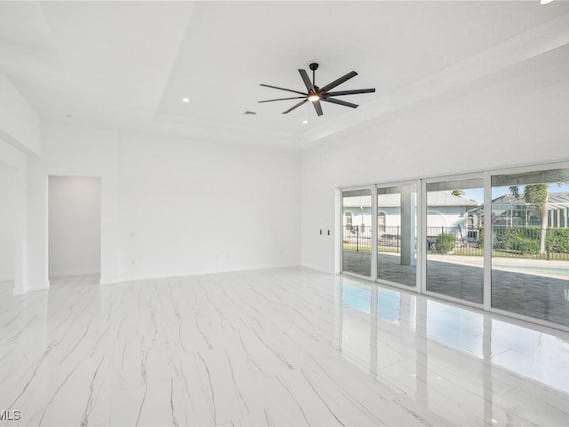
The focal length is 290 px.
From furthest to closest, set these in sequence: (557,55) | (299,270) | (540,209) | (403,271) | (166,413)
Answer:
(299,270) > (403,271) > (540,209) > (557,55) > (166,413)

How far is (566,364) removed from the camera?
292 cm

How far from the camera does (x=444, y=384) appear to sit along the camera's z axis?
99.7 inches

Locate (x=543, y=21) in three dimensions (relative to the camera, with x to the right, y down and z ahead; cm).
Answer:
(283, -210, 330)

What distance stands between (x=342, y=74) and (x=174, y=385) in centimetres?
441

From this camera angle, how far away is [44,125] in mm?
5453

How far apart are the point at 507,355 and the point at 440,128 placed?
344 cm

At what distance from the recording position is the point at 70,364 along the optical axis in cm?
268

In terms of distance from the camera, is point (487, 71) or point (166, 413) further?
point (487, 71)

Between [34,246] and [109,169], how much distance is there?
6.60 feet

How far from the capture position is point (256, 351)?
3050mm

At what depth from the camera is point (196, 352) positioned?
9.84 ft

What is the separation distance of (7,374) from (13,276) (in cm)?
492

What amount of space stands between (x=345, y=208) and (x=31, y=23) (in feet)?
20.7

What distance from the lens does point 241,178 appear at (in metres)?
7.60

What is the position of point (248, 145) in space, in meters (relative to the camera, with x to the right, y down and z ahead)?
(-0.94, -1.77, 7.51)

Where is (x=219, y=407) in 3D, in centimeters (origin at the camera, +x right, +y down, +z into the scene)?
(-49, 146, 216)

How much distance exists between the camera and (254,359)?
9.45ft

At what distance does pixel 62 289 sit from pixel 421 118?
739cm

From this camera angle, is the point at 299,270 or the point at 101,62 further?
the point at 299,270

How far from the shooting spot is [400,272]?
6131 mm

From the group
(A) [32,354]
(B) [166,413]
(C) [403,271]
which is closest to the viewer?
(B) [166,413]

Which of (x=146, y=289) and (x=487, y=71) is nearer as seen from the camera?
(x=487, y=71)
